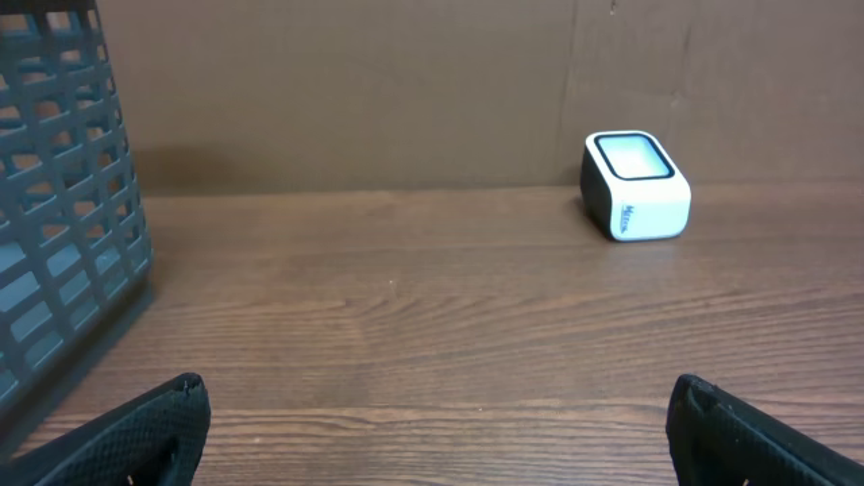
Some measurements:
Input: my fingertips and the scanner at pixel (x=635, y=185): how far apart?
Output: 43.4 cm
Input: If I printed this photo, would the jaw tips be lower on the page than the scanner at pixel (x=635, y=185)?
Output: yes
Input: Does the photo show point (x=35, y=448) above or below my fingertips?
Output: below
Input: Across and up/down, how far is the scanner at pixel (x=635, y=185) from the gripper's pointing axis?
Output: 21.2 cm to the right, 7.5 cm down
